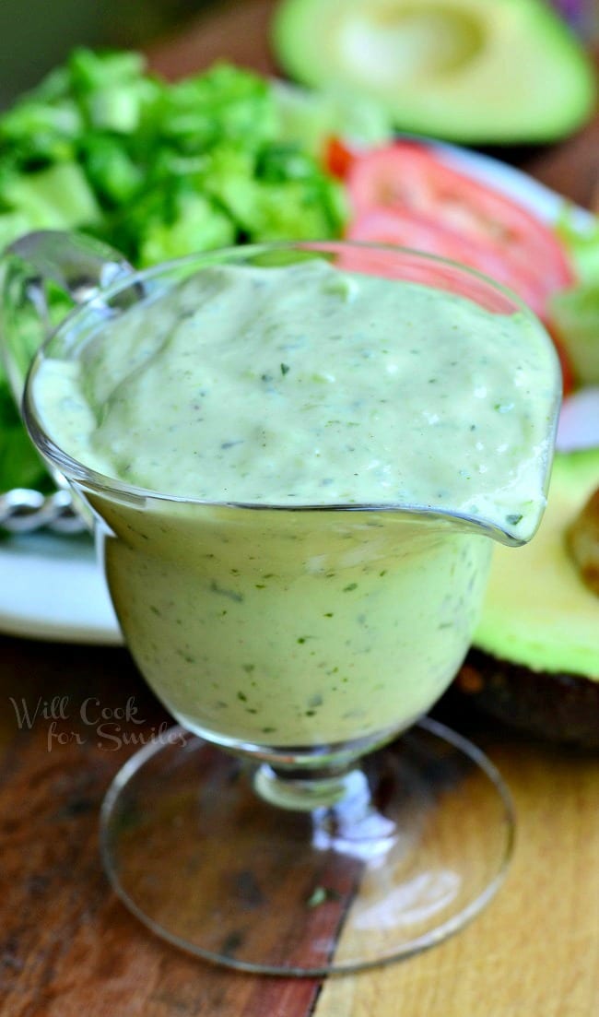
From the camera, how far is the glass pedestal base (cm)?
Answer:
31.0
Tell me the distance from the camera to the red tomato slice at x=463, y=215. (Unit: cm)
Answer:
46.8
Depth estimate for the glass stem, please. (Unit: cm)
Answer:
31.6
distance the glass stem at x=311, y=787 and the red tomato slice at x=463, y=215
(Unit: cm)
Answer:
19.7
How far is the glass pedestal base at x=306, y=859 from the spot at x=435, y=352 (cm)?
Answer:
9.0
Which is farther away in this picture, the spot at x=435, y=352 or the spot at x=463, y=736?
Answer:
spot at x=463, y=736
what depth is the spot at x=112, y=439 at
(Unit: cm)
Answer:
26.8
